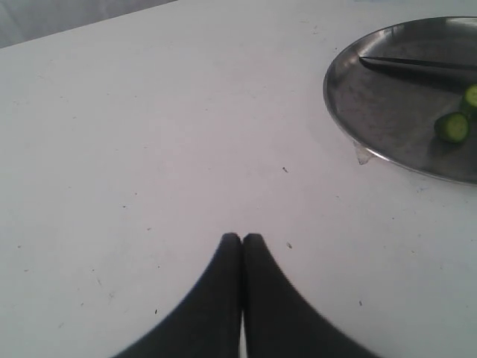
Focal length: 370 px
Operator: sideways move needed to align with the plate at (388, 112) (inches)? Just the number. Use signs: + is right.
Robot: 5.2
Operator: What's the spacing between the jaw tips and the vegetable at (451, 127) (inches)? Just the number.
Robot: 9.2
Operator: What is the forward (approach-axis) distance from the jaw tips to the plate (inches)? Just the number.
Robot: 8.6
